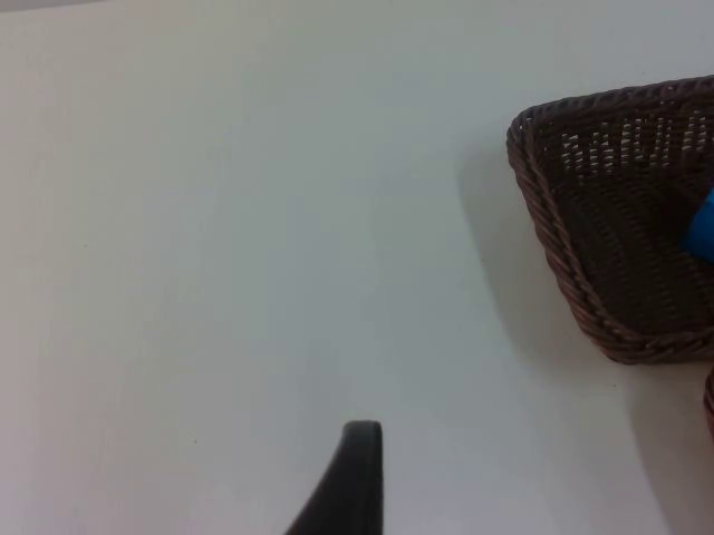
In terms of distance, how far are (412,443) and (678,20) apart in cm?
45.2

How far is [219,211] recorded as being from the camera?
0.50 metres

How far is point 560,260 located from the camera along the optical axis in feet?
1.29

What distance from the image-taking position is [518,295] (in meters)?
0.46

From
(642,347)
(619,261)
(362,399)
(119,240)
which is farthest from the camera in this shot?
(119,240)

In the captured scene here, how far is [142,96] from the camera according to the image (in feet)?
1.86

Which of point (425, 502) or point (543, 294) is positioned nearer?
point (425, 502)

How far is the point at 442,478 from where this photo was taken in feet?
1.30

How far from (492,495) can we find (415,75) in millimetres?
348

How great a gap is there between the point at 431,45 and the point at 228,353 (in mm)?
328

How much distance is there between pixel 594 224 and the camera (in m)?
0.47

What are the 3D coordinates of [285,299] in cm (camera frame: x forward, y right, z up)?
(46.2, -5.2, -1.3)

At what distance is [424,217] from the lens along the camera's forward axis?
0.50 metres

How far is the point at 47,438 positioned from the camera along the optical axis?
41.5 centimetres

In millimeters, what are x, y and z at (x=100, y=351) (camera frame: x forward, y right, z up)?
(445, -168, -46)

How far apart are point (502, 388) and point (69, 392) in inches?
10.60

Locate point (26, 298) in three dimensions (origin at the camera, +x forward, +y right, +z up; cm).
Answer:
(46.7, -22.7, -1.2)

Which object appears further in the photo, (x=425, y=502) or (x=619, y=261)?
(x=619, y=261)

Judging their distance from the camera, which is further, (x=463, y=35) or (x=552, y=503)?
(x=463, y=35)

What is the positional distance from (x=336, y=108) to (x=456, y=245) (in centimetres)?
16.3

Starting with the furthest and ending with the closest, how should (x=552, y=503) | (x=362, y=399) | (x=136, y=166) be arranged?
1. (x=136, y=166)
2. (x=362, y=399)
3. (x=552, y=503)

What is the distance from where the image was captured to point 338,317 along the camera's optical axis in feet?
1.49

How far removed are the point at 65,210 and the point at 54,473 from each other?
7.78 inches
